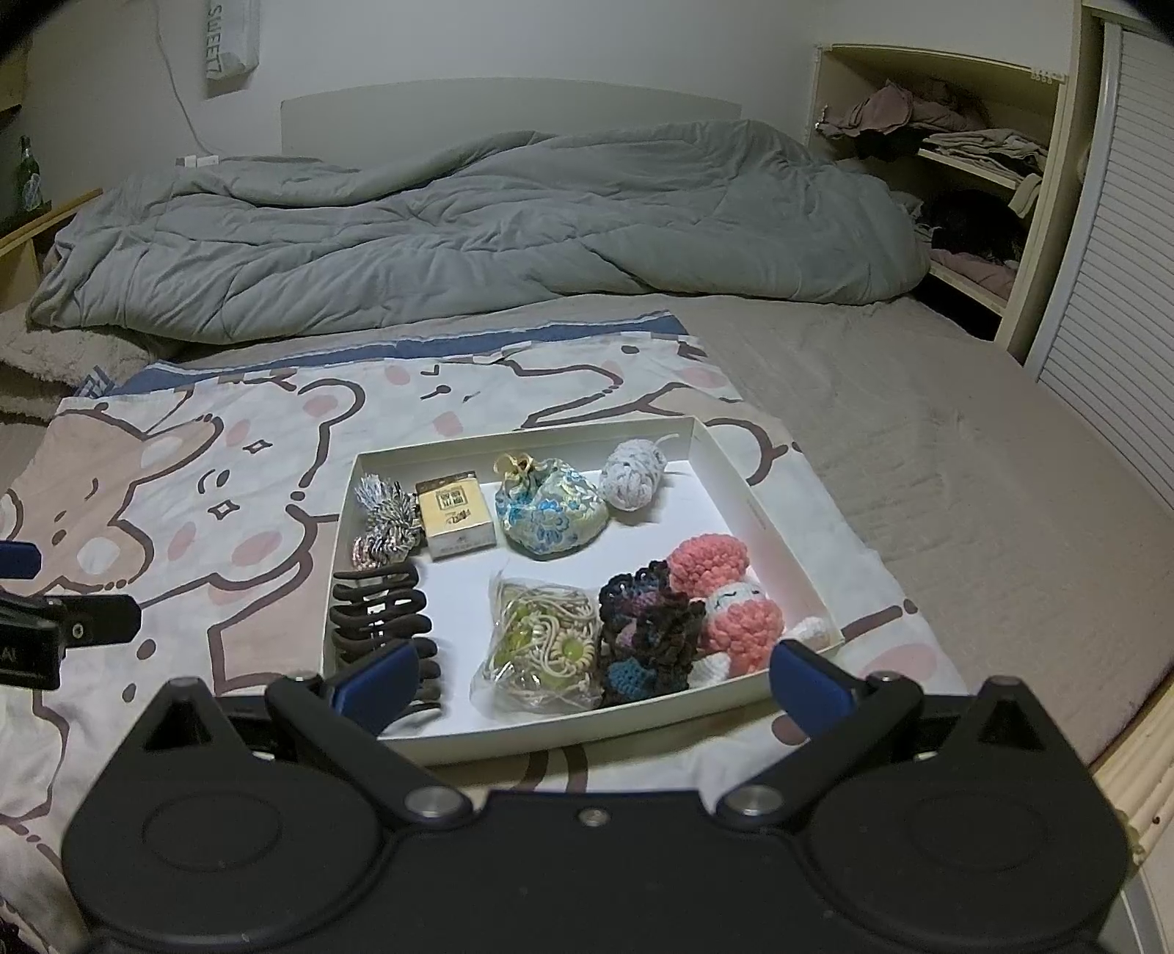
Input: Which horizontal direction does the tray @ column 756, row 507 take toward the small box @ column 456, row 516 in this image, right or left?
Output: left
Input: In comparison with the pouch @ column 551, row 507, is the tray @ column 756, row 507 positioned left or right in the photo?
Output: right
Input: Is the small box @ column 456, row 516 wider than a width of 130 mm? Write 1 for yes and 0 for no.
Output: 0
